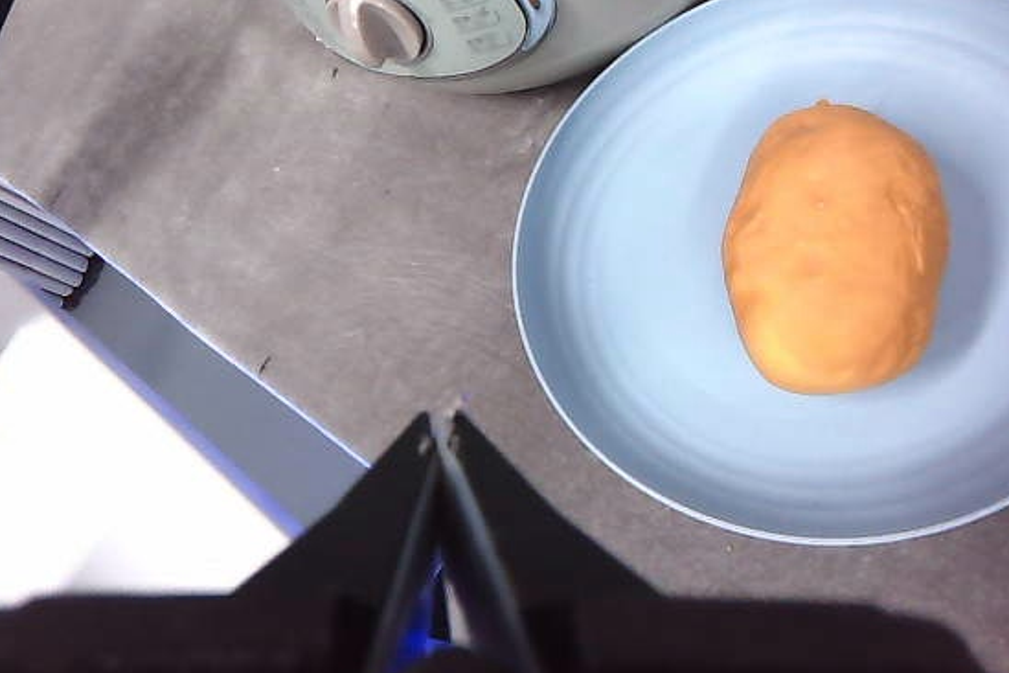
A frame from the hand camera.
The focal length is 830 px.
(1) Give the true size of the potato near (837, 234) along its longest axis.
Solution: 8.6 cm
(2) For the potato near (837, 234) and the plate near (636, 353), whose distance to the camera is larger?
Solution: the plate
